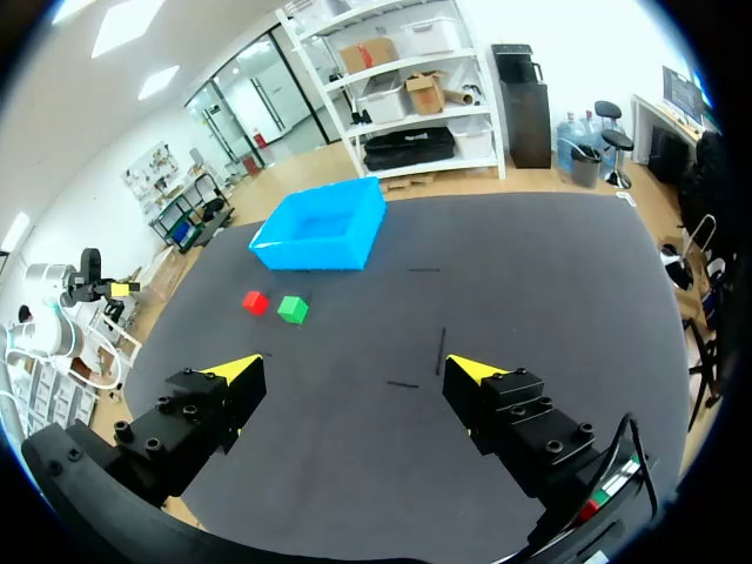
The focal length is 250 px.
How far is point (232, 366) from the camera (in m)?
0.09
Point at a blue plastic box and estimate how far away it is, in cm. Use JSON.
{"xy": [322, 228], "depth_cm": 51.3}
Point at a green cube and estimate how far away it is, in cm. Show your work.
Location: (294, 310)
Opposite edges: (279, 304), (306, 314)
Apparent size = √((306 − 279)² + (314 − 304)²) = 29 px
Actual size ≈ 4.4 cm
Distance = focal length × actual size ÷ apparent size = 250 × 4.4 ÷ 29 = 37.9 cm
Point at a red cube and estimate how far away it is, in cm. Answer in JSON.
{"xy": [256, 302], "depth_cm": 40.3}
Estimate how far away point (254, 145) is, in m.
3.70
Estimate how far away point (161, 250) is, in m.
3.40
